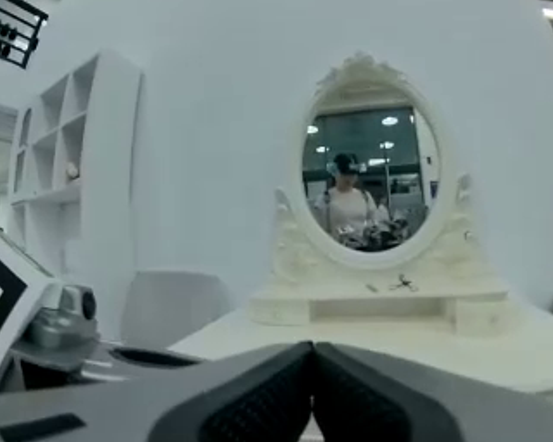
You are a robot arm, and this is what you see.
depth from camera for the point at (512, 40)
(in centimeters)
Depth: 58.2 centimeters.
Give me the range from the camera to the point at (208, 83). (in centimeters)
That's 103.1 centimeters.
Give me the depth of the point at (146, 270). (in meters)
The depth is 1.130 meters.
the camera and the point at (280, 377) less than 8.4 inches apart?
Yep
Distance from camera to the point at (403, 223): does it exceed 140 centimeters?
Nope
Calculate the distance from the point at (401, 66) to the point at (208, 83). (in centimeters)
That's roughly 77.6 centimeters.
